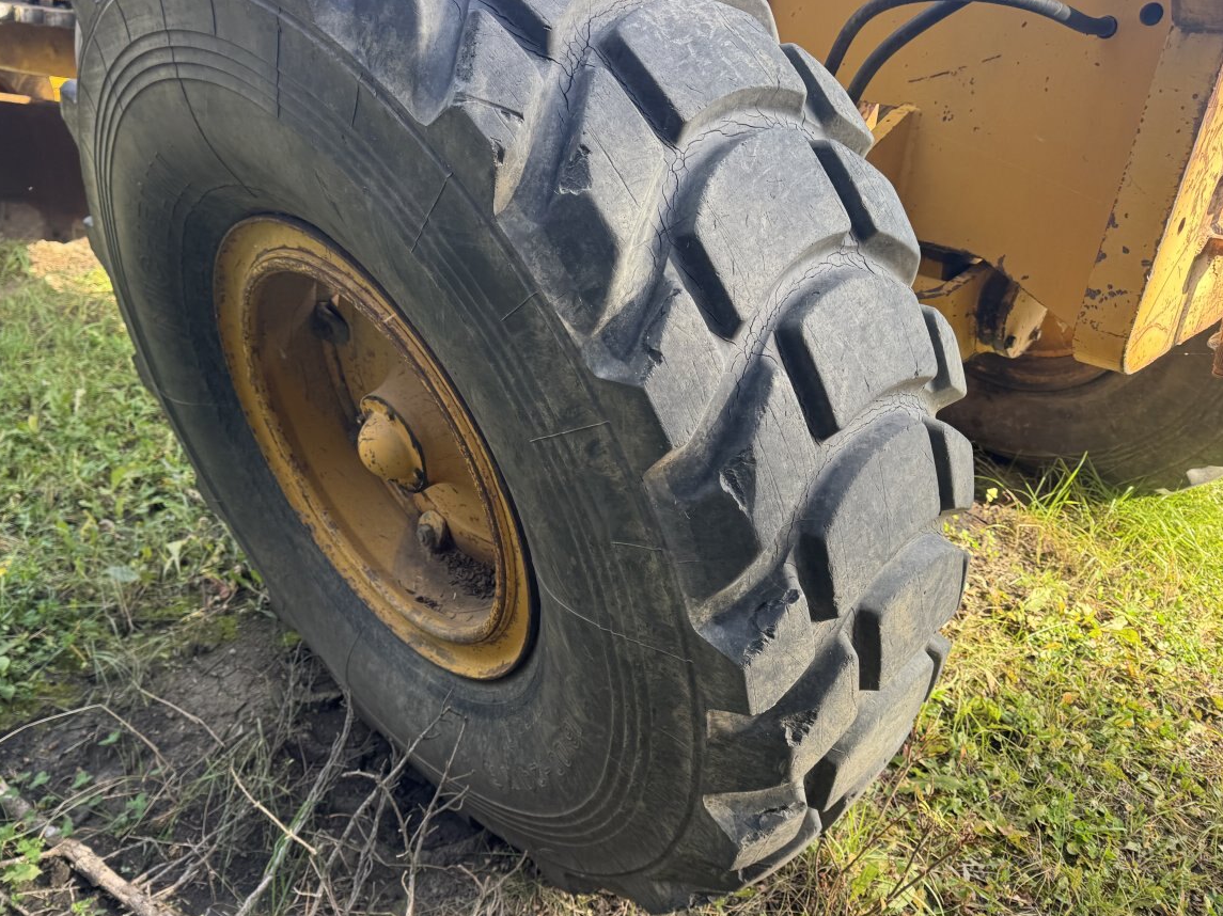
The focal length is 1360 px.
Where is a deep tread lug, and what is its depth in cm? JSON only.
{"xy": [759, 224], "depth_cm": 134.6}
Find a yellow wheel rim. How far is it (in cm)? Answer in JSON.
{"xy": [373, 445], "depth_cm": 186.8}
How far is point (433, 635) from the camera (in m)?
1.91
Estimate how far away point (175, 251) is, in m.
1.92
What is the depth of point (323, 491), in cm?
210.4
